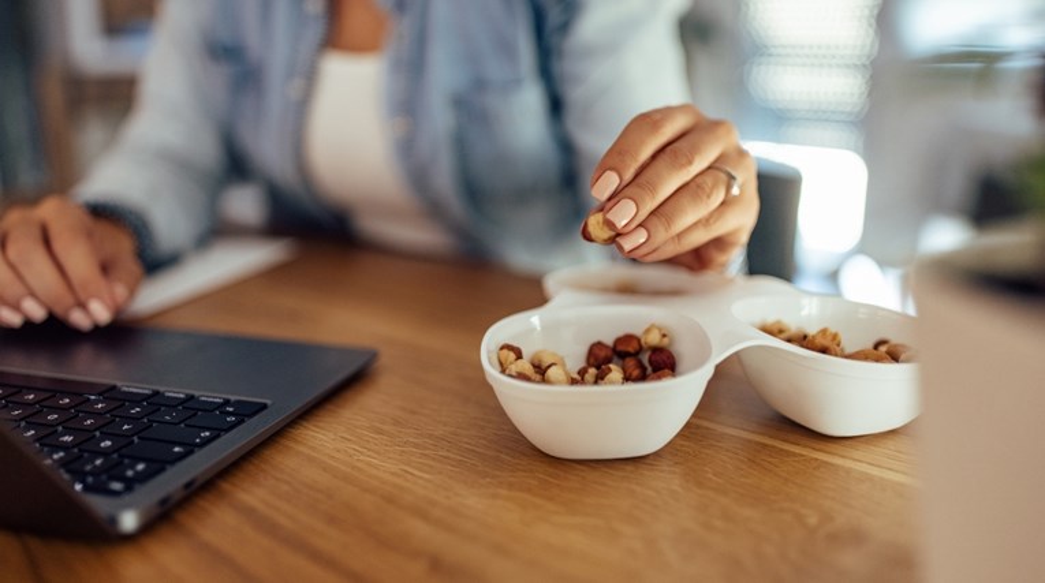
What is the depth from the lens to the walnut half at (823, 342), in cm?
42.5
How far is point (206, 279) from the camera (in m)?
0.806
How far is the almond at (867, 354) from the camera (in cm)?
41.5
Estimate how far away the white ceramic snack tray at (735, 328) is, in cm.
44.2
